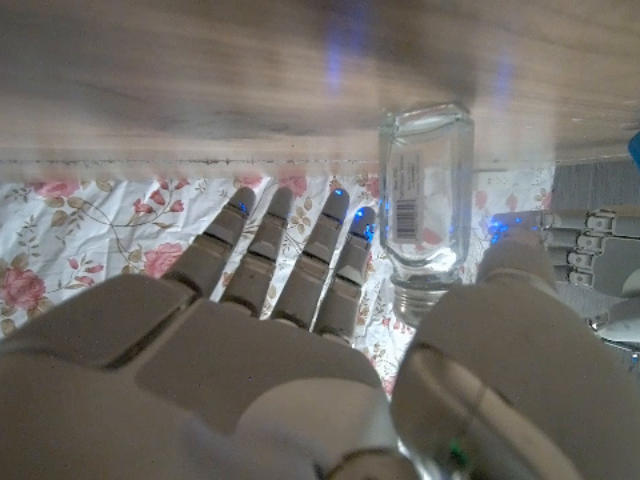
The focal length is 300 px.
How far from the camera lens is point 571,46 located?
3.09 inches

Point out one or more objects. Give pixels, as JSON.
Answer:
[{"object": "salt shaker", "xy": [426, 188]}]

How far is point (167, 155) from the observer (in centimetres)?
23.6

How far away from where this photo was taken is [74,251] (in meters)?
0.467

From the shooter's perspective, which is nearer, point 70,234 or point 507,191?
point 70,234

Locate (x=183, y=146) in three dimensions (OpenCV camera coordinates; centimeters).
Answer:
(-9.0, -5.7, 20.0)

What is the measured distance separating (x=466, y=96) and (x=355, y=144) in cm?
11.7

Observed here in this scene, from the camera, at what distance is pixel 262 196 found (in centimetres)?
57.8

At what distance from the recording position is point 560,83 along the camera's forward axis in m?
0.108

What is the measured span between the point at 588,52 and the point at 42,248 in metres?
0.616

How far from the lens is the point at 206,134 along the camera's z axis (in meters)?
0.164

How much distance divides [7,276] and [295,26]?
1.949 ft

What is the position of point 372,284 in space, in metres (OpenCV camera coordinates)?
(0.120, 0.095, 0.676)

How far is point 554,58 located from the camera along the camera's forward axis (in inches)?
3.39

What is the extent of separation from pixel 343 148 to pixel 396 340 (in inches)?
22.19

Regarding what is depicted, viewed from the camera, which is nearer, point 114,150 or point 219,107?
point 219,107

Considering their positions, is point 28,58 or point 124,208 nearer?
point 28,58

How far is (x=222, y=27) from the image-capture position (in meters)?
0.062
